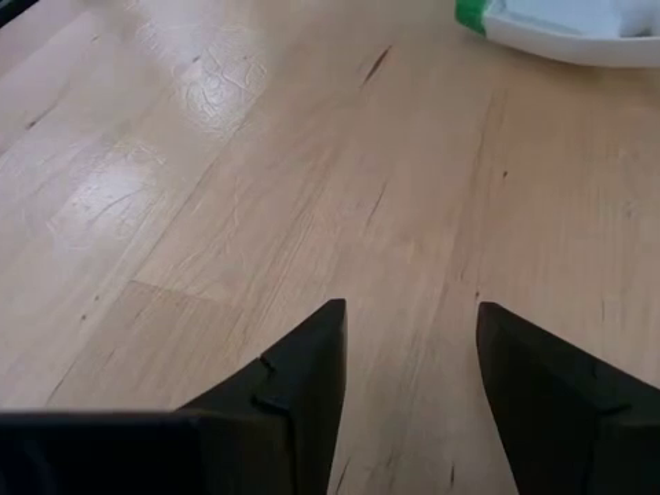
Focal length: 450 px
| the bottle depth along approach from the jaw tips (m) | 0.086 |
| vertical error from the gripper's centerline to the bottle, wrist view (m; count down as positive) | -0.072 |
| lateral move to align with the bottle (m; positive means right) | +0.076 |
